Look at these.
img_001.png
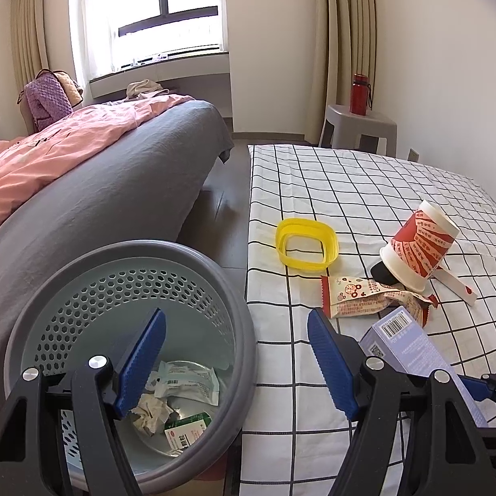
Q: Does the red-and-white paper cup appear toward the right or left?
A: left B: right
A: B
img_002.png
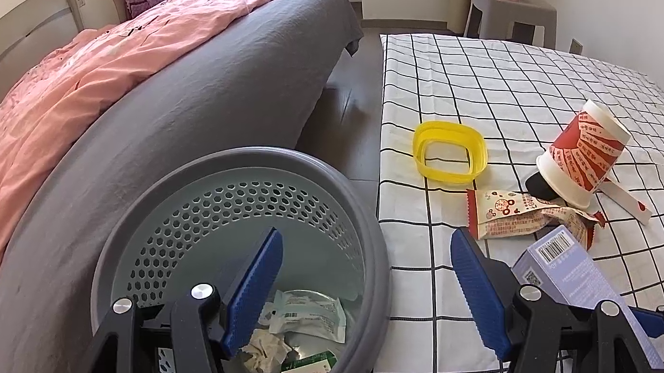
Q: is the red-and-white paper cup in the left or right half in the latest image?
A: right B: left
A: A
